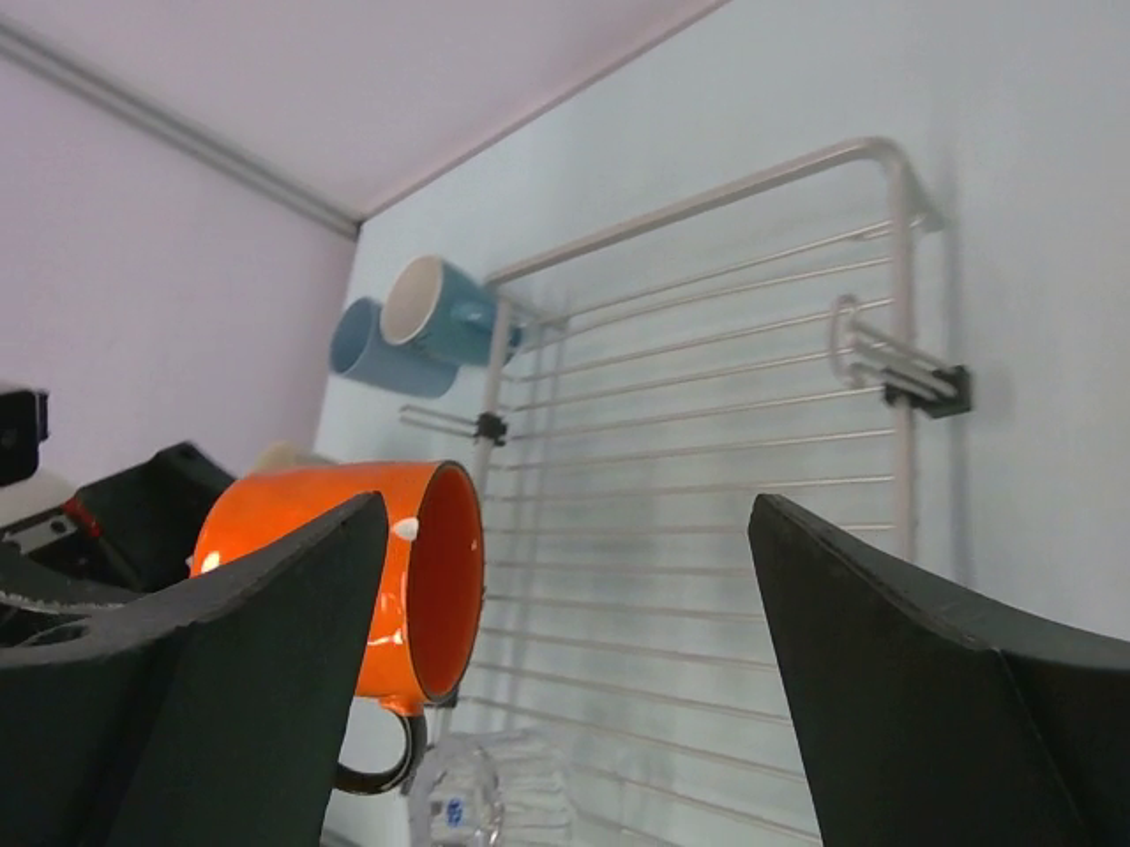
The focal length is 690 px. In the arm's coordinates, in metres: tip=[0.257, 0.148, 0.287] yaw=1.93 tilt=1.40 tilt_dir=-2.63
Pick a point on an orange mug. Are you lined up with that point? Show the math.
Orange mug: pixel (429, 595)
Spot straight below the gripper: (964, 640)
Gap right in the picture ≈ -0.131 m
Gap up in the picture ≈ 0.010 m
Picture right, in the arm's axes = (cos(yaw), sin(yaw)) = (cos(1.93), sin(1.93)) = (-0.352, 0.936)
Picture up, in the arm's axes = (-sin(yaw), cos(yaw)) = (-0.936, -0.352)
Move = gap right × picture right + gap up × picture up = -0.131 × (-0.352, 0.936) + 0.010 × (-0.936, -0.352) = (0.037, -0.126) m
Goal = tip + move = (0.257, 0.148) + (0.037, -0.126) = (0.294, 0.022) m
Distance to move = √(0.037² + (-0.126)²) = 0.131 m
Lined up (within 0.02 m)? 0.131 ≥ 0.02, so no
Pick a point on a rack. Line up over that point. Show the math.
Rack: pixel (654, 404)
Spot straight below the gripper: (964, 640)
Gap right in the picture ≈ -0.163 m
Gap up in the picture ≈ 0.181 m
Picture right, in the arm's axes = (cos(yaw), sin(yaw)) = (cos(1.93), sin(1.93)) = (-0.352, 0.936)
Picture up, in the arm's axes = (-sin(yaw), cos(yaw)) = (-0.936, -0.352)
Move = gap right × picture right + gap up × picture up = -0.163 × (-0.352, 0.936) + 0.181 × (-0.936, -0.352) = (-0.112, -0.216) m
Goal = tip + move = (0.257, 0.148) + (-0.112, -0.216) = (0.145, -0.068) m
Distance to move = √((-0.112)² + (-0.216)²) = 0.243 m
Already lined up (within 0.02 m)? 0.243 ≥ 0.02, so no
